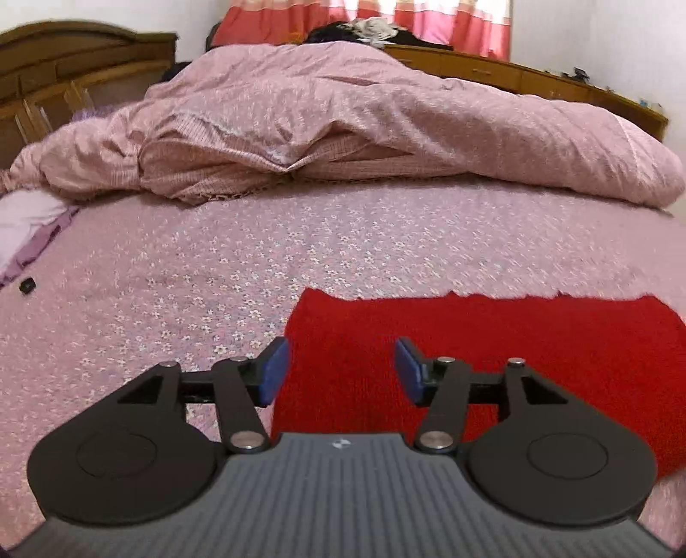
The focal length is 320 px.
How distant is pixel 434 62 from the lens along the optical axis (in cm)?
179.3

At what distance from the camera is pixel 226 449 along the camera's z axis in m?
0.057

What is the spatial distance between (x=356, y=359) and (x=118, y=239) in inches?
17.16

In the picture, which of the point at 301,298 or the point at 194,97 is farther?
the point at 194,97

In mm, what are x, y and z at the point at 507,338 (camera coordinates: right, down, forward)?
(152, 64, 266)

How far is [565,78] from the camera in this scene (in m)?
1.555

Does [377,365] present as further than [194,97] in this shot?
No

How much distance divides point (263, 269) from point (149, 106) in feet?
2.034

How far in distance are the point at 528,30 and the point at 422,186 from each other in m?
2.583

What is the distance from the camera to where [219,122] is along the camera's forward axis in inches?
19.59

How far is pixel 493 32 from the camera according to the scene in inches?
71.32

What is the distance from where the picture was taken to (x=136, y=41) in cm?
107.0

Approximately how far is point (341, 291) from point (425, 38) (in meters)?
2.470

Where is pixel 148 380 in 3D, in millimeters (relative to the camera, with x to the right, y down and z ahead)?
(-59, 34, 81)

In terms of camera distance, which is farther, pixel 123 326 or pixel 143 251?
pixel 143 251

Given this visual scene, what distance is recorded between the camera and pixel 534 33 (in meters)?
1.735

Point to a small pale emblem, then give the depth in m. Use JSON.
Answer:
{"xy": [341, 444], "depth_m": 0.059}

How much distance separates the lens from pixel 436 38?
1889 millimetres
